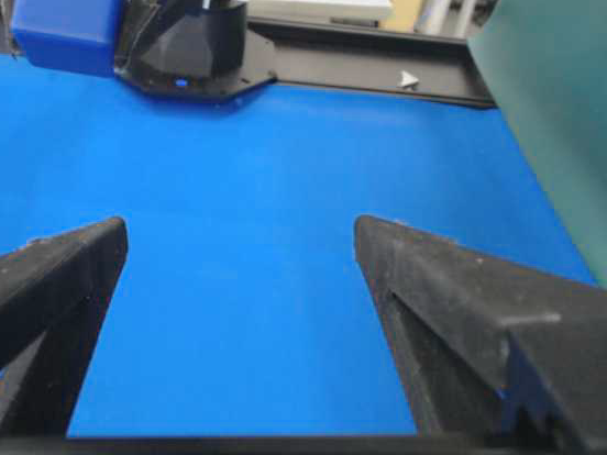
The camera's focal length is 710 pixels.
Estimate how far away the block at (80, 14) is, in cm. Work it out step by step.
Real span ≈ 4.0 cm
Endpoints: (14, 4), (119, 21)
Apparent span = sqrt((119 - 14)^2 + (21 - 4)^2) = 106 px
Depth = focal length * real span / apparent span = 710 * 4.0 / 106 = 26.8 cm
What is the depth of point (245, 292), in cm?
53.1
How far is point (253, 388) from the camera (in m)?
0.463
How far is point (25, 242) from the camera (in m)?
0.537
